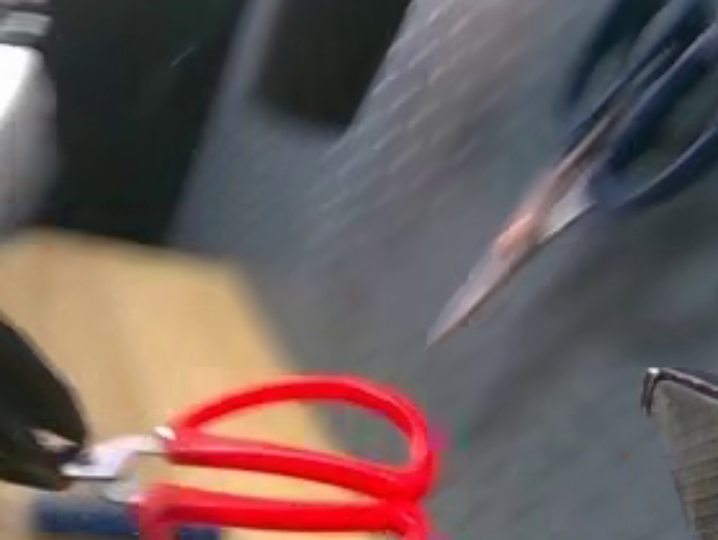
The camera's distance to point (266, 322) comes out to 63.2 cm.
The camera's distance to point (665, 135) comes out to 35.1 cm.
The camera's distance to point (81, 348) comes out to 53.9 cm.
The camera's distance to point (482, 171) comes out to 46.3 cm.
The camera's distance to point (96, 312) comes out to 58.4 cm.
The camera's distance to point (129, 397) comes out to 51.1 cm.
